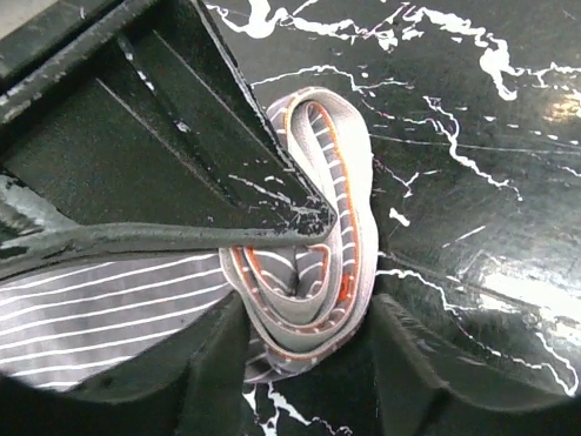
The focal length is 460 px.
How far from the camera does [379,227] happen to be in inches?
6.25

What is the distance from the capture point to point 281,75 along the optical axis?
0.627 feet

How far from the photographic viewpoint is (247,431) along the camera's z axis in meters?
0.069

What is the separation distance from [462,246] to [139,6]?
0.112 m

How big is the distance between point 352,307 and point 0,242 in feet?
0.304

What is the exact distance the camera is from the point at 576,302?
12.8 cm

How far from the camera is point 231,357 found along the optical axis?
0.299 ft

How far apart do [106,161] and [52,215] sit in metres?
0.019

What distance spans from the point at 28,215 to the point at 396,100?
5.02 inches

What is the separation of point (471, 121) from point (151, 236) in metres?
0.113

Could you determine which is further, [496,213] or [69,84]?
[496,213]

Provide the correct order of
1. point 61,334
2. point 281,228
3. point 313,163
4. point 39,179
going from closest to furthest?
point 39,179, point 281,228, point 313,163, point 61,334

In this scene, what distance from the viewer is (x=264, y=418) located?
91 mm

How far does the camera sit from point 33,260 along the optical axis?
8.1 centimetres

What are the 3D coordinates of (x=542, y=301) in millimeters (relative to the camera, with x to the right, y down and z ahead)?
(76, 25, 132)

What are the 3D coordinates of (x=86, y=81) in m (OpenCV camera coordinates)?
(-0.042, -0.028, 0.098)

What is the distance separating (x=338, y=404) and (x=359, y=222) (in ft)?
0.202

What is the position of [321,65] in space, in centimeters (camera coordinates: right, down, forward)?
(1.3, -6.0, 18.5)

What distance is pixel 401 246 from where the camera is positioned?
15.4 cm

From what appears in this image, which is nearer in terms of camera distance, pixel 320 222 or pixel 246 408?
pixel 246 408

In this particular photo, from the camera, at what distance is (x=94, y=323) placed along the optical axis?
0.594 feet

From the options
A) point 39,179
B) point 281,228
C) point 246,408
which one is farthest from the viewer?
point 281,228

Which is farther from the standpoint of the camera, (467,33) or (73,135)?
(467,33)
